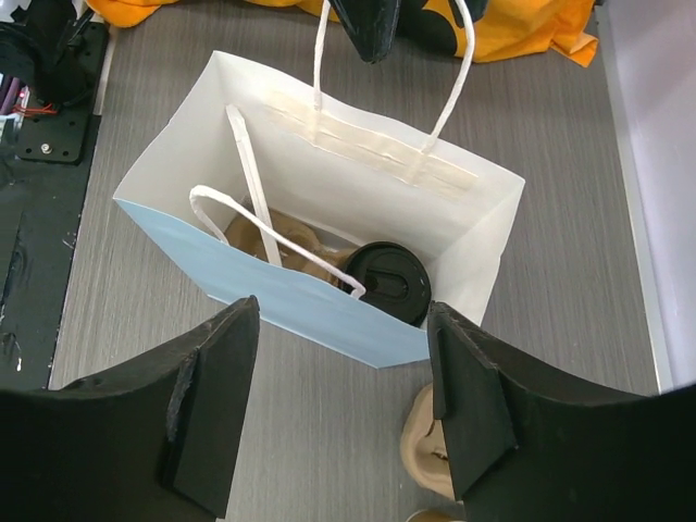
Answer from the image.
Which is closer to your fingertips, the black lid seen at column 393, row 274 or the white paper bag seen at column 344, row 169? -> the white paper bag
